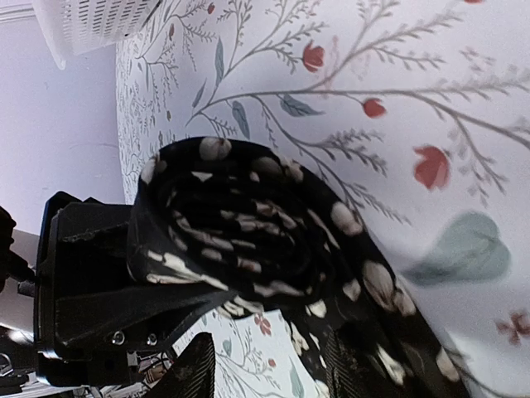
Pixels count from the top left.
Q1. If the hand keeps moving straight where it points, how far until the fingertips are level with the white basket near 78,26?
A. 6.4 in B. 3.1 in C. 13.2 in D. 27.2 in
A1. A

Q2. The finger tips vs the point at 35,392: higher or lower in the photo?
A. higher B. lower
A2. A

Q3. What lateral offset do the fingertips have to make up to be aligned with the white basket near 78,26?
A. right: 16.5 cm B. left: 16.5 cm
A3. B

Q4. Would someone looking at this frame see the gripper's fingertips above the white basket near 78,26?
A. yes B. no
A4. B

